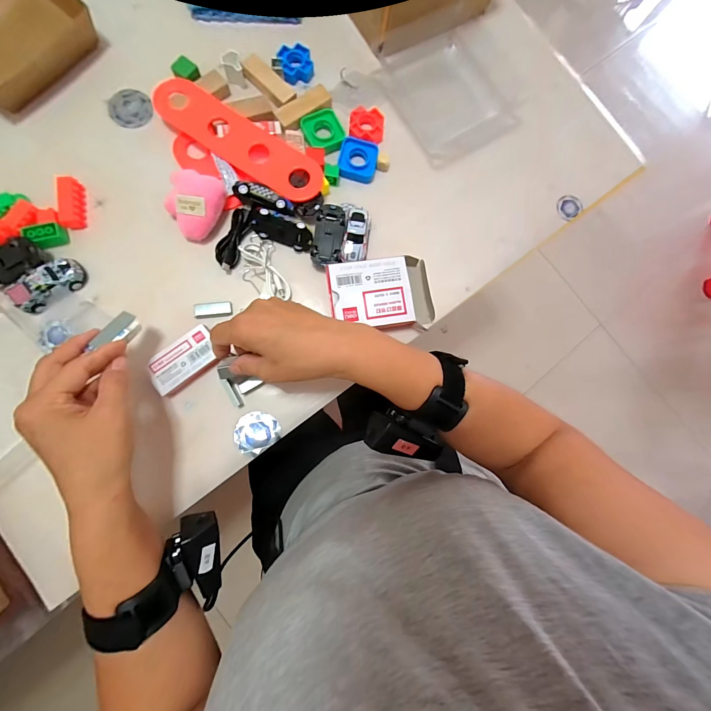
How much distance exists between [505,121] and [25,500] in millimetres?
654

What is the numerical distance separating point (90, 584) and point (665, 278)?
2115 mm

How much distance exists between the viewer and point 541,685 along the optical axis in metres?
0.143

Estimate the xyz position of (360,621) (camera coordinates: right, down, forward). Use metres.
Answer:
(0.003, 0.162, 0.195)

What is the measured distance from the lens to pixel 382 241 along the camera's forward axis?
37.3 cm

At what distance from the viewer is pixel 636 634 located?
5.72 inches

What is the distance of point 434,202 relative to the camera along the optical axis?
15.26 inches

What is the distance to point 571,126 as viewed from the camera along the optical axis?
39.7 centimetres

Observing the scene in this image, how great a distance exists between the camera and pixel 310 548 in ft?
0.834

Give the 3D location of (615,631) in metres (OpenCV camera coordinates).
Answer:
(0.120, 0.127, 0.148)

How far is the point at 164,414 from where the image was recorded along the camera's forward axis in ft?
1.040

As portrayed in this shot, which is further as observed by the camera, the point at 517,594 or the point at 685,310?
the point at 685,310

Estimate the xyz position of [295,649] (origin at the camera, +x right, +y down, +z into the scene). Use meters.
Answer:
(-0.037, 0.182, 0.199)

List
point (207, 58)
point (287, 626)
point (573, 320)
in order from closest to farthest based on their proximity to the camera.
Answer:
point (287, 626) < point (207, 58) < point (573, 320)

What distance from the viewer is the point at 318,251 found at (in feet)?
1.101

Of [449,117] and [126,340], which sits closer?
[126,340]

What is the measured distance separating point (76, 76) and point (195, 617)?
55.5 cm

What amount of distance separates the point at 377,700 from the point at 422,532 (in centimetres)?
8.7

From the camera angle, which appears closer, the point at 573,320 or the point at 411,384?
the point at 411,384

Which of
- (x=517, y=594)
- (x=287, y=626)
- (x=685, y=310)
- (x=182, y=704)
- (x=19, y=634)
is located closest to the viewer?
(x=517, y=594)

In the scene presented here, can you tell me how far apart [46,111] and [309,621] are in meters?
0.542

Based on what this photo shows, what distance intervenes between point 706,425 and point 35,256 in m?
1.837

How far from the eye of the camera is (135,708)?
23.1cm
